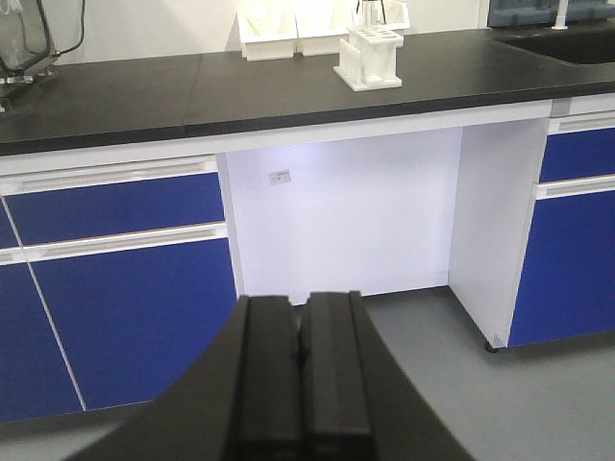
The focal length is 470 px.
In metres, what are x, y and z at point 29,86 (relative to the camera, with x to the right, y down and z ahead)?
(-0.650, -0.301, 1.163)

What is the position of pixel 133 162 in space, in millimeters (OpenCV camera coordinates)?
(-304, -88, 886)

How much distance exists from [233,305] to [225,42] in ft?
2.88

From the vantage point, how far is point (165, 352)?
108.0cm

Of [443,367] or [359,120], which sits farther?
[443,367]

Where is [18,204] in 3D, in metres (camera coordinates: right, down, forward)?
(-0.506, -0.011, 0.872)

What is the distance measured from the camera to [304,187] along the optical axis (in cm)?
136.4

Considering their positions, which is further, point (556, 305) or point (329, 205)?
point (329, 205)

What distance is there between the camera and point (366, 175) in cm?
137.2

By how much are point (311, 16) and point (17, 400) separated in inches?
51.52

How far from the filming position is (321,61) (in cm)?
126.8

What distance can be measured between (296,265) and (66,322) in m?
0.68

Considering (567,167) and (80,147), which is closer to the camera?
(80,147)

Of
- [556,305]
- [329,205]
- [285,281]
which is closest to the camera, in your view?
[556,305]

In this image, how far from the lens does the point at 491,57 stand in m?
1.18

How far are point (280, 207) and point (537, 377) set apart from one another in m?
0.81

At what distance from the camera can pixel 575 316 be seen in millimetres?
1207

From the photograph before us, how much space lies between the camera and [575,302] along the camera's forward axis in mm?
1184

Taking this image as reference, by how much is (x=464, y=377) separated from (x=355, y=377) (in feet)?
4.24

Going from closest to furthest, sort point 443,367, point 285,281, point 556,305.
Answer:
point 556,305
point 443,367
point 285,281

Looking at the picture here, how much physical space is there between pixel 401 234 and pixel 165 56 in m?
0.93

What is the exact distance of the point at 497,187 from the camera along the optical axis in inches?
46.78

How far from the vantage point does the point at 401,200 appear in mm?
1425
